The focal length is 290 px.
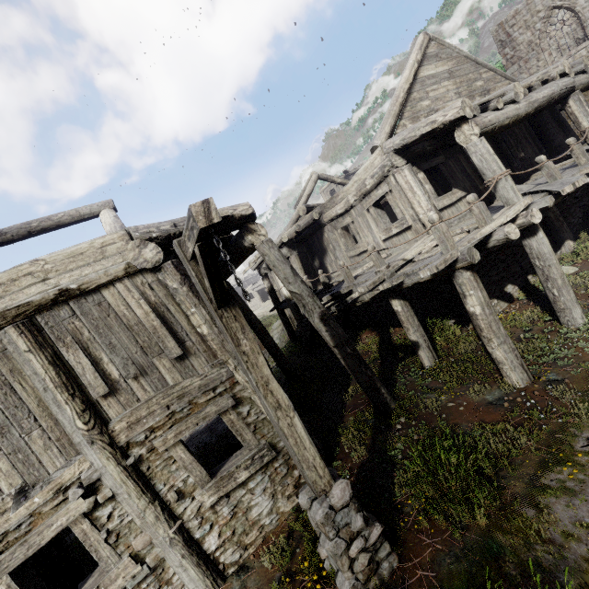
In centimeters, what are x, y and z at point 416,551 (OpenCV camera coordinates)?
(156, 329, 377)

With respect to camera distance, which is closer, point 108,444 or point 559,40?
point 108,444

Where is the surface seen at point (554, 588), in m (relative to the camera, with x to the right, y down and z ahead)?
(2.45, 2.77, 2.78)

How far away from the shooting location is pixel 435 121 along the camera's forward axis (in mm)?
7039

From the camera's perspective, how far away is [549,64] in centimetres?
1894

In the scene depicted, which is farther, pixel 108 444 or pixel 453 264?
pixel 453 264

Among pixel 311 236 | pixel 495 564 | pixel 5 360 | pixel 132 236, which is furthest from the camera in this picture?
pixel 311 236

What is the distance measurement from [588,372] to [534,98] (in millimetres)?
6817

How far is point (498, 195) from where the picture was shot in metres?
6.60

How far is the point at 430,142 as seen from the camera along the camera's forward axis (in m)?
9.12

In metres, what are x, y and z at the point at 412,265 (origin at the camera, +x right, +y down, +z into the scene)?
(2.91, -0.71, 7.26)

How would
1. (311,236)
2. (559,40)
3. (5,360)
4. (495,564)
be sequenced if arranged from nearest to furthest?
(495,564) < (5,360) < (311,236) < (559,40)

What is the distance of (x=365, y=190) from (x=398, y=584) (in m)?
9.43

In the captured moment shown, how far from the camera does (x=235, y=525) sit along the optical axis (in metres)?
4.97

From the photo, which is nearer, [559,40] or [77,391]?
[77,391]

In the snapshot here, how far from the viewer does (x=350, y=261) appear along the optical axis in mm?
12539

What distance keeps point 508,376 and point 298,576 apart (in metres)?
4.85

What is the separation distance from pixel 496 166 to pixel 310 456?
7.01 metres

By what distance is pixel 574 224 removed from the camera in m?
11.0

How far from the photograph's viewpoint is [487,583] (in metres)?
3.09

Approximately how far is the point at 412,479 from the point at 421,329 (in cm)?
384

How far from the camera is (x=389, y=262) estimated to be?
28.3 feet

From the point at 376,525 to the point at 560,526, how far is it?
77.5 inches
